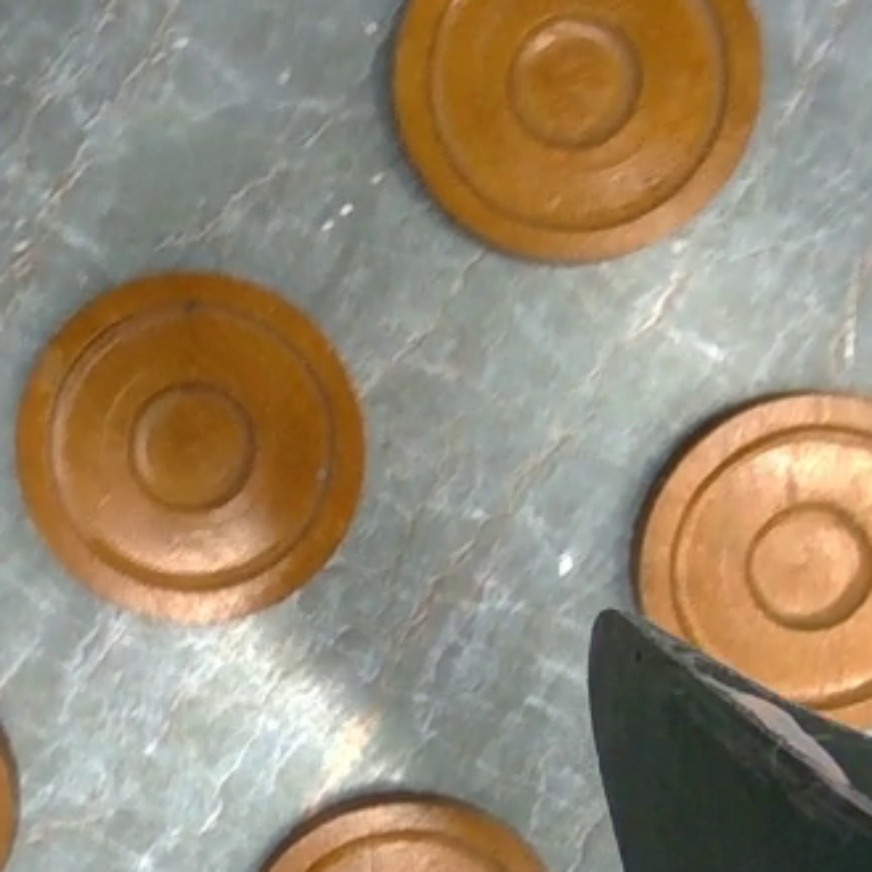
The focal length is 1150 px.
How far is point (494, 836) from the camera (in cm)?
36.9
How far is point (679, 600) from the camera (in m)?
0.358
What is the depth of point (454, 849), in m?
0.370
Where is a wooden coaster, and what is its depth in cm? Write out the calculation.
Location: (581, 64)
Edges: (396, 75), (759, 75)
Span in pixels = 759 - 396 = 363 px
Actual span: about 10.8 cm
Distance = focal length * actual span / span in pixels = 1150 * 10.8 / 363 = 34.2 cm
